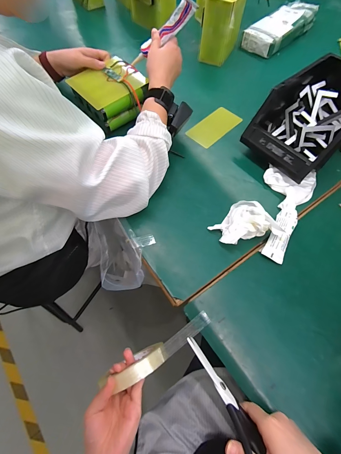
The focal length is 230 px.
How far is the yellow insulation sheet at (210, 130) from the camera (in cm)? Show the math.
Opposite edges: (195, 141), (232, 112)
Real size ~ 11.5 cm
Apparent size = sqrt((232 - 195)**2 + (141 - 112)**2) = 47 px
Distance = focal length * real size / apparent size = 230 * 11.5 / 47 = 56.3 cm
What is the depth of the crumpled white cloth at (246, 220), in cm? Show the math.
Opposite edges: (207, 228), (282, 228)
Real size ~ 13.4 cm
Apparent size = 282 - 207 = 75 px
Distance = focal length * real size / apparent size = 230 * 13.4 / 75 = 41.1 cm
